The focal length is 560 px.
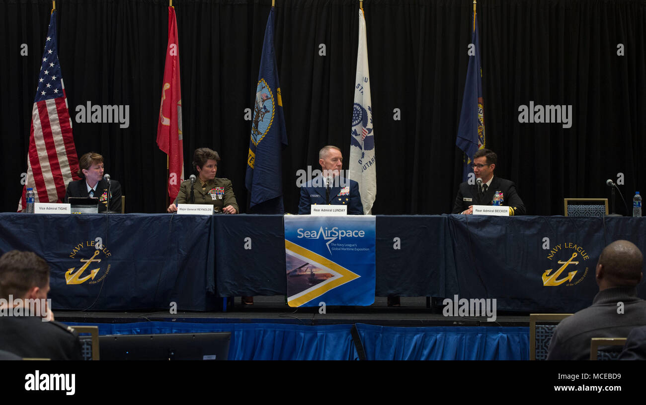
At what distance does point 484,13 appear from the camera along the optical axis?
22.7 feet

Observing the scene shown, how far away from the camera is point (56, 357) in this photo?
1.86 meters

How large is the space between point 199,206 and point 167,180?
8.38ft

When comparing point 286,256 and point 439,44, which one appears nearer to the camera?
point 286,256

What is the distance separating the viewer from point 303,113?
691 centimetres

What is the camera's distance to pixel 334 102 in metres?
6.90

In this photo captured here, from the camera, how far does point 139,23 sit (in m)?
6.94

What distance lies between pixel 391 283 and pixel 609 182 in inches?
84.3

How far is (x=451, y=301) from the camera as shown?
4336mm

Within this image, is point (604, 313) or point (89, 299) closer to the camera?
point (604, 313)

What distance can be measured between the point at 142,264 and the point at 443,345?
241 cm

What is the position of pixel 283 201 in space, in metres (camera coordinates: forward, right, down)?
(7.00, -0.49, -0.01)

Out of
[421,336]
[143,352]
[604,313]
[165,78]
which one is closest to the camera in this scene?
[604,313]

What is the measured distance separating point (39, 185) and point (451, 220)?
181 inches

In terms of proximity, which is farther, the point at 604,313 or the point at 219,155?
the point at 219,155

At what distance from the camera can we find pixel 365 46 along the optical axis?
6609mm

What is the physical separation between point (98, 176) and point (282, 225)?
223cm

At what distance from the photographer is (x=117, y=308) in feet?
14.6

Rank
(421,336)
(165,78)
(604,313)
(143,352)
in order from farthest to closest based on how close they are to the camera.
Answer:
(165,78), (421,336), (143,352), (604,313)

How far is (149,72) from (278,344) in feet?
14.4

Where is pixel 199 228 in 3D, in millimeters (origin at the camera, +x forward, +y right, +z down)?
(4473, -991, 205)

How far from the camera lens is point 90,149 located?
7.06 metres

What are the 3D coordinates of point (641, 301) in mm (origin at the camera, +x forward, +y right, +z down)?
(2125, 1215, 376)
